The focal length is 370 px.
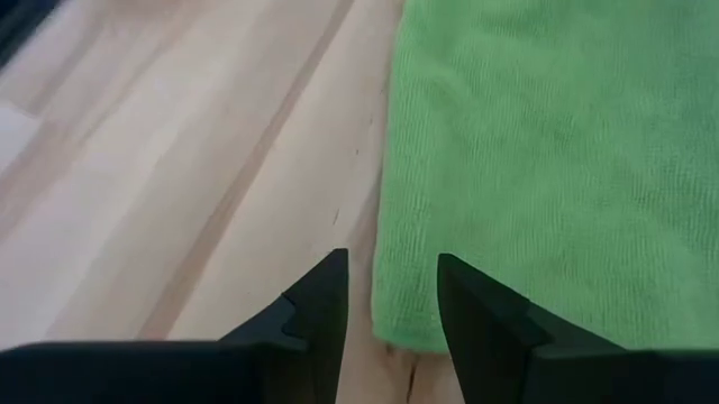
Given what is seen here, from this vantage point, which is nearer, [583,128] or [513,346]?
[513,346]

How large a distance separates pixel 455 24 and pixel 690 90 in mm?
104

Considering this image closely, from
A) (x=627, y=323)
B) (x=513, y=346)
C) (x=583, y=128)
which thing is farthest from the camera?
(x=583, y=128)

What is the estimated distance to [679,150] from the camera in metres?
0.146

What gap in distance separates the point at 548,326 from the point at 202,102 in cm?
16.0

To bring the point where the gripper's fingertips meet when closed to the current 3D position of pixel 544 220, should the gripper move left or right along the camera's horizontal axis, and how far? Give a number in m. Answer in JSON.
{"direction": "right", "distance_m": 0.060}

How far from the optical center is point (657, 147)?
0.146 m

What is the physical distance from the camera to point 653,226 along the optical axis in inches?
5.35

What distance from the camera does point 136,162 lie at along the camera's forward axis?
0.155m

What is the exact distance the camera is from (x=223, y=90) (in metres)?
0.167

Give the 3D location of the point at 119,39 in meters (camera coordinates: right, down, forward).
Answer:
(-0.117, -0.080, 0.175)

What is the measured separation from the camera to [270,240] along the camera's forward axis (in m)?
0.143

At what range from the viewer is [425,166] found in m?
0.143

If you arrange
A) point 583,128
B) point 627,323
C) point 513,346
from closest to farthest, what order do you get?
point 513,346, point 627,323, point 583,128

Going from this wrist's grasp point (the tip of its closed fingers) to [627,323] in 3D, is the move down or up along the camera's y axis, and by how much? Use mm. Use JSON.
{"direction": "down", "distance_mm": 23}

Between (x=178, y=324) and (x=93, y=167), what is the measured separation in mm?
80

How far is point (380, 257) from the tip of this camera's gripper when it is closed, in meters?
0.026

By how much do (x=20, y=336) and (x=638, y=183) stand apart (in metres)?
0.240

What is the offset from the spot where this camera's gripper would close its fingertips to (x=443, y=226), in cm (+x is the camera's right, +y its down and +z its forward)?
(2.1, -1.0, 2.8)

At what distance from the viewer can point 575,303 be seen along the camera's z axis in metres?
0.128

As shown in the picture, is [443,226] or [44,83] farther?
[44,83]

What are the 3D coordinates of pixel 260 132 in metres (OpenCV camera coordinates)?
(-0.044, -0.031, 0.159)

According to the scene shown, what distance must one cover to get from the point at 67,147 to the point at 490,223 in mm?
182

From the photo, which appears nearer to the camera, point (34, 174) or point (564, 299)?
point (564, 299)

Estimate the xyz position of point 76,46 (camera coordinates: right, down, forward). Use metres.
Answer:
(-0.137, -0.076, 0.174)

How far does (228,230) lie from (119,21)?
0.126m

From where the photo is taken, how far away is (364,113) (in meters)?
0.162
